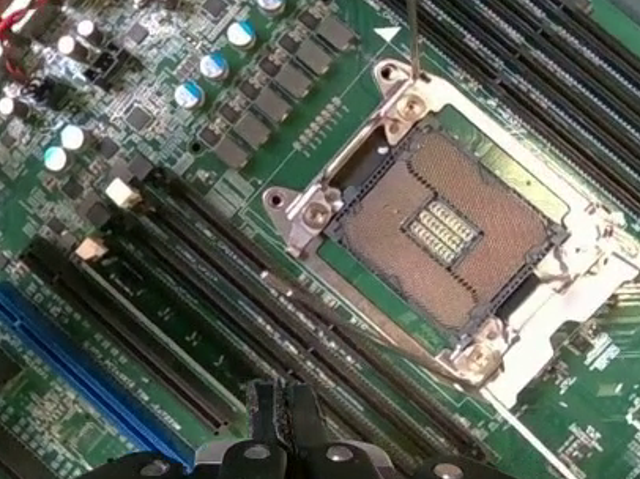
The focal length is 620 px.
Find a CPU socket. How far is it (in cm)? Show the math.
Location: (454, 230)
Edge pixels: (374, 173), (515, 289)
Span in the image = √((515 - 374)² + (289 - 173)²) = 183 px
Actual span ≈ 5.9 cm
Depth = focal length · actual span / span in the image = 620 · 5.9 / 183 = 20.0 cm
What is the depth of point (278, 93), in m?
0.21
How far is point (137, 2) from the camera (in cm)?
21.2
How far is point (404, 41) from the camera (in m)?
0.20
